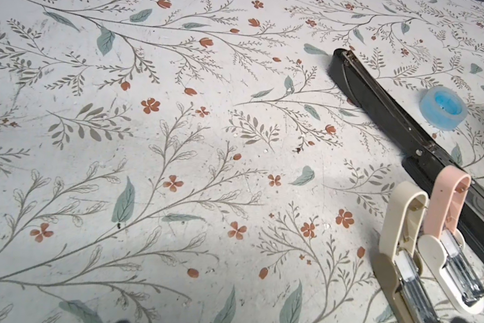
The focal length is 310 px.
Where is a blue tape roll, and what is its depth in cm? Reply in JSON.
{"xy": [444, 110], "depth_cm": 36.1}
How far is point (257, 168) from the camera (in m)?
0.278
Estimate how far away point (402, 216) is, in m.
0.215
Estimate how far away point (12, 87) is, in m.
0.260
